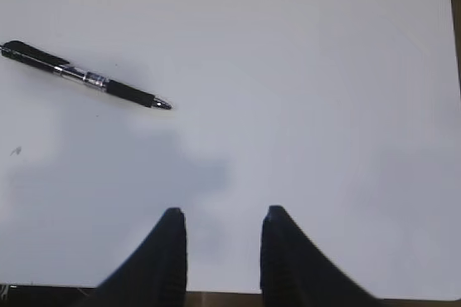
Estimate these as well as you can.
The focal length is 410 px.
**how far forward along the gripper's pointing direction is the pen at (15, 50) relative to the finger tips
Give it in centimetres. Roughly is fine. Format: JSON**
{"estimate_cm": 22}

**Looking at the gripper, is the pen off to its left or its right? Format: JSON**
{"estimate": "left"}

